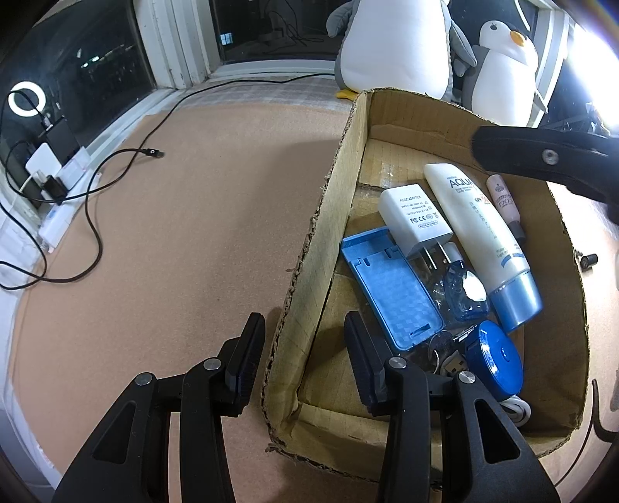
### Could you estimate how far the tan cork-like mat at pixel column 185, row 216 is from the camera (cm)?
The camera is 18.2 cm from the tan cork-like mat at pixel column 185, row 216.

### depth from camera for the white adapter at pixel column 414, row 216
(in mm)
Around 140 mm.

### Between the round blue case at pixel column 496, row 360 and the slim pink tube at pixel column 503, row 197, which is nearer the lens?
The round blue case is closer.

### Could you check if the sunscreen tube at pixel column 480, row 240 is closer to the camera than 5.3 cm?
No.

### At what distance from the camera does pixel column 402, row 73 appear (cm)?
About 21.9 cm.

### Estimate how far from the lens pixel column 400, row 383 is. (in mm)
66 mm, roughly.

